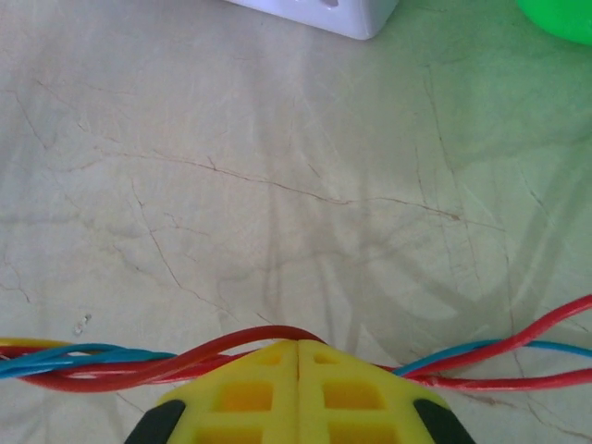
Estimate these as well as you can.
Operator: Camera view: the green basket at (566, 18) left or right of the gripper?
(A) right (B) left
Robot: (A) right
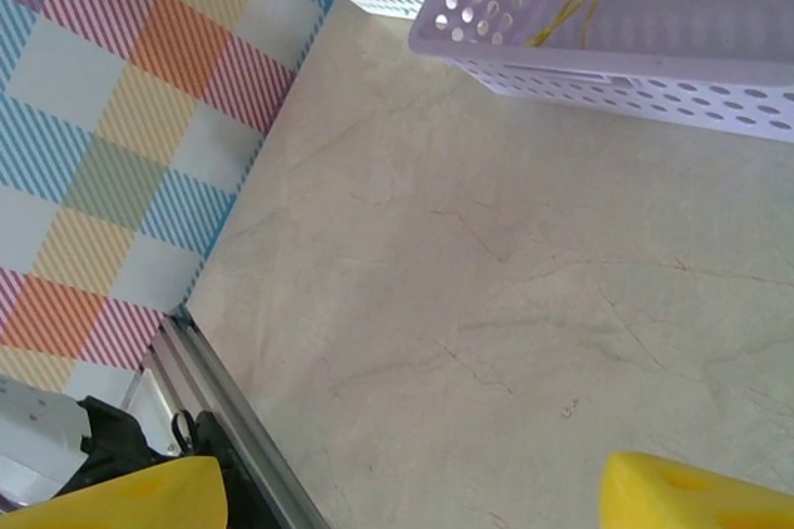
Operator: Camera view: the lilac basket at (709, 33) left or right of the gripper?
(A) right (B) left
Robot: (A) right
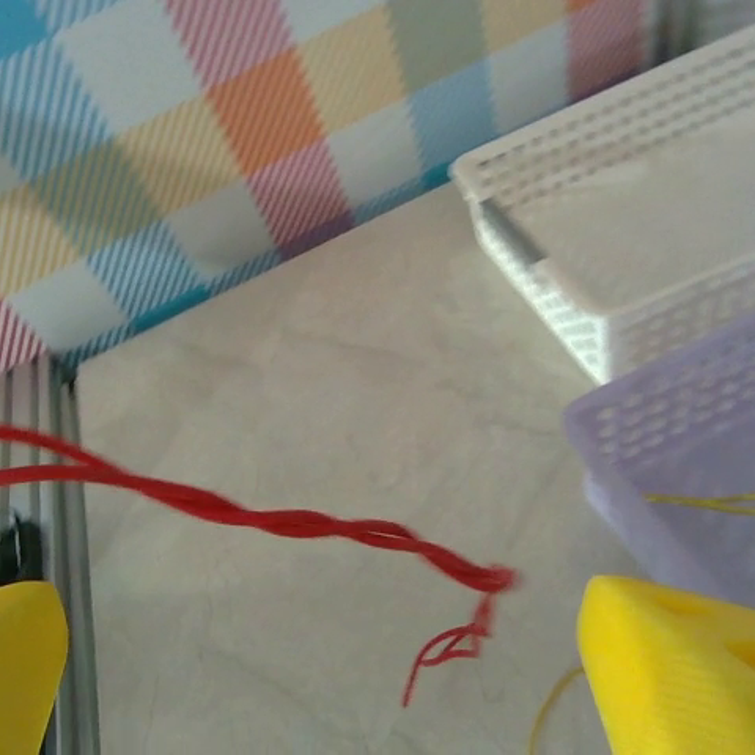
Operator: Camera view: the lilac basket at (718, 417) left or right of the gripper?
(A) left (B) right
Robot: (B) right
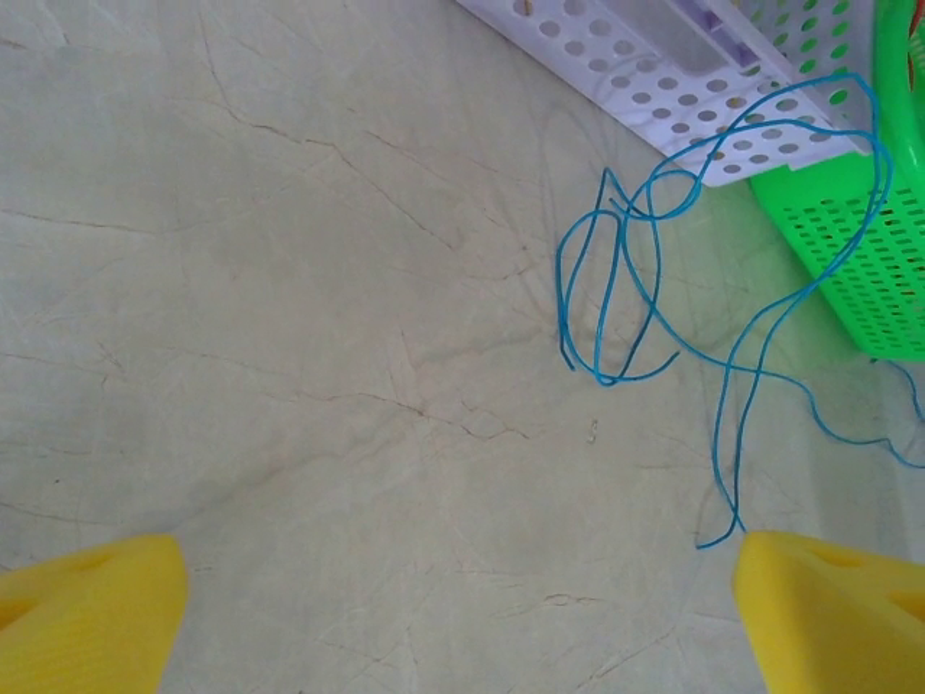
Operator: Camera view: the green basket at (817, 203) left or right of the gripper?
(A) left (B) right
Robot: (B) right
